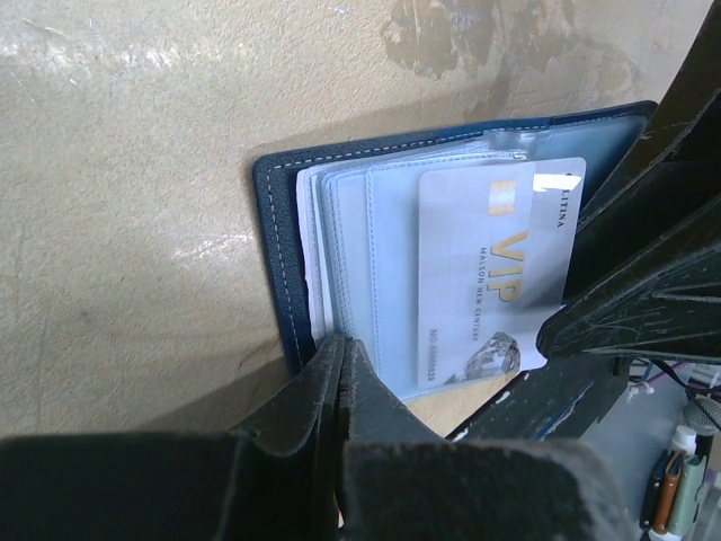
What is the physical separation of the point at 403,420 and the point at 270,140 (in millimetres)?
82

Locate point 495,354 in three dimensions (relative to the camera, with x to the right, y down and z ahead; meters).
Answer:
(0.049, 0.031, 0.169)

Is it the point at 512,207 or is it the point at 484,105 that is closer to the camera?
the point at 512,207

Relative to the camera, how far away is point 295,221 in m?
0.125

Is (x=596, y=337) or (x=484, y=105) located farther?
(x=484, y=105)

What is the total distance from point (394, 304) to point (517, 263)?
0.144 ft

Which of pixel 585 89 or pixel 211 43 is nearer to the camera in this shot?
pixel 211 43

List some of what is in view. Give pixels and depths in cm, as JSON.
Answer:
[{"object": "pale grey card", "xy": [495, 266], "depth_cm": 14.7}]

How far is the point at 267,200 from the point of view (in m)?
0.120

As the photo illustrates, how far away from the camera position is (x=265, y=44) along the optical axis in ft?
0.367

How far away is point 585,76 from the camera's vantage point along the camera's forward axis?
22.9 centimetres

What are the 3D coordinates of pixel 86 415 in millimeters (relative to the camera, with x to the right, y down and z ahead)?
(-68, 34, 105)

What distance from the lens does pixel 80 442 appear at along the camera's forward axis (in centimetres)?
3.2

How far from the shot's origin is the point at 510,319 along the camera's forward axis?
0.161 metres

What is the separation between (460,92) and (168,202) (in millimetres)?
115

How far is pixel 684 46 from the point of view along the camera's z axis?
0.317m

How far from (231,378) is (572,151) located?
0.134m

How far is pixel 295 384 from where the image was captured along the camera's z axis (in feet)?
0.327
